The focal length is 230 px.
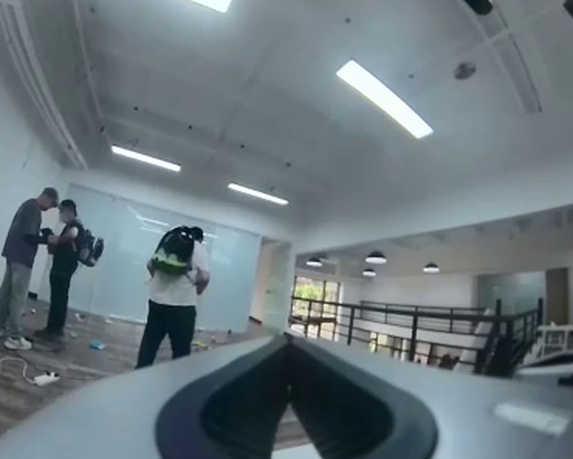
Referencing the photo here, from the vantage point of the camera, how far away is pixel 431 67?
191.2 cm

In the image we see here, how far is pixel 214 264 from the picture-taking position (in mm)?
4366

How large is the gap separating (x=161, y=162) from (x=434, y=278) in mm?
7363

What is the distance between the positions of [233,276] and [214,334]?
117.8 cm

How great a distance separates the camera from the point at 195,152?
4.027 meters

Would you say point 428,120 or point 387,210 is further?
point 387,210

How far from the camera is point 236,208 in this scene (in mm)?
4778

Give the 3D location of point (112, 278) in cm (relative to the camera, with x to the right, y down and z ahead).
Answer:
(-296.7, 83.9, 339.0)

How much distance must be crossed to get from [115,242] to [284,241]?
3.424m

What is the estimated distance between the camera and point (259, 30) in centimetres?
187.4

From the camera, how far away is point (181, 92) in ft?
8.995

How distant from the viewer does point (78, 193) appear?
128.44 inches

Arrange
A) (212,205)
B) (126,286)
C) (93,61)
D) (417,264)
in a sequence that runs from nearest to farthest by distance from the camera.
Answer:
1. (93,61)
2. (126,286)
3. (212,205)
4. (417,264)

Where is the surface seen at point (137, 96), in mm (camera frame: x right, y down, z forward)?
(-2181, -1950, 2799)

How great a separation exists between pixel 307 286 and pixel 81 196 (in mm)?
5271

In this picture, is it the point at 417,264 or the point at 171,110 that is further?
the point at 417,264

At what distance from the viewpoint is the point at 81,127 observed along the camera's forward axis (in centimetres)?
302.7

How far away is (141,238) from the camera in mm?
3759

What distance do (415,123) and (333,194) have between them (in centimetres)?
293.4

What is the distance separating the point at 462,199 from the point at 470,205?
0.132 metres

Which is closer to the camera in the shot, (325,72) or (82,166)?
(325,72)

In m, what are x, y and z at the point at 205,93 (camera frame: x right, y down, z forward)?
(-1.085, -1.827, 2.783)

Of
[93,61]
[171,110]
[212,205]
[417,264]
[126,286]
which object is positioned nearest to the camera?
[93,61]
